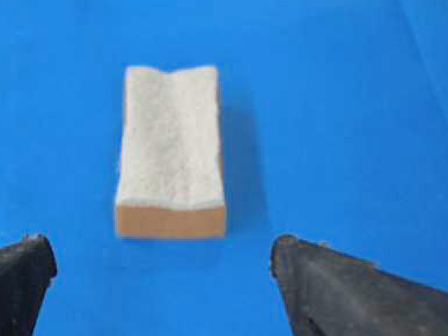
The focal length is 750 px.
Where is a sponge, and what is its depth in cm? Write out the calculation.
Pixel: (171, 152)
Endpoints: (120, 152), (220, 152)
Span in the image = 220 − 120 = 100 px
True span ≈ 5.3 cm
Distance from the camera = focal length × true span / span in the image = 750 × 5.3 / 100 = 39.8 cm
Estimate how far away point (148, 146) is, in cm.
40.7
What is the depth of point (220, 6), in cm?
52.9
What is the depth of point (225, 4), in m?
0.53
